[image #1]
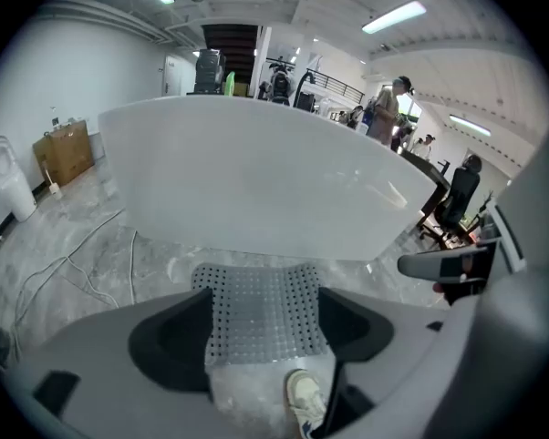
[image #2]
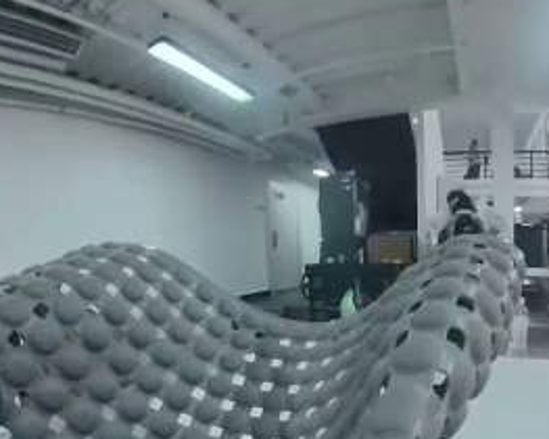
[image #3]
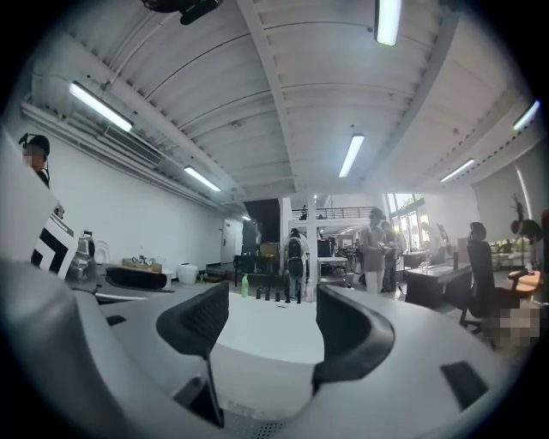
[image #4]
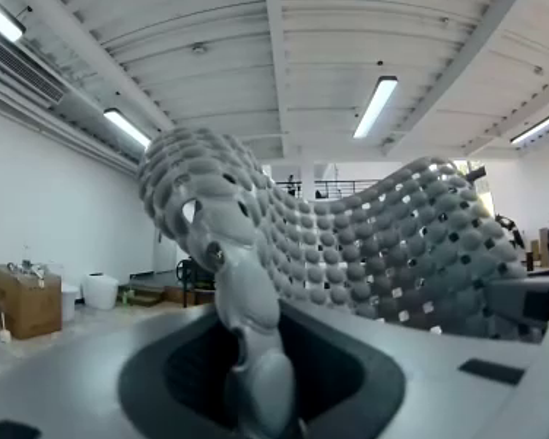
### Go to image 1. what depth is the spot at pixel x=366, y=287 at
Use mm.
597

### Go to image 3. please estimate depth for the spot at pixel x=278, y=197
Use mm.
3972

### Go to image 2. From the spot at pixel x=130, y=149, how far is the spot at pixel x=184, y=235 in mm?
1171

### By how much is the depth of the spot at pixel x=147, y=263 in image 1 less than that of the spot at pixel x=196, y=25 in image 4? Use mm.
899

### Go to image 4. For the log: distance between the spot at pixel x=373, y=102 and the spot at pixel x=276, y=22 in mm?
1351

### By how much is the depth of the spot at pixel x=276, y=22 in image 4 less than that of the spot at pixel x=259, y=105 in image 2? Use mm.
2744

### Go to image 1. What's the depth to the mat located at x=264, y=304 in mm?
455

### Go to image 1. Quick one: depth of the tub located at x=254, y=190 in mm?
420

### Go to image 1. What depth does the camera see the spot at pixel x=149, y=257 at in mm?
472

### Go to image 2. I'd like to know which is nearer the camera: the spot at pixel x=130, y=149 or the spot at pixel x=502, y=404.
spot at pixel x=502, y=404

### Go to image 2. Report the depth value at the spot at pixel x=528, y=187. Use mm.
6428

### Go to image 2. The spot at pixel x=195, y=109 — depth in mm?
4112

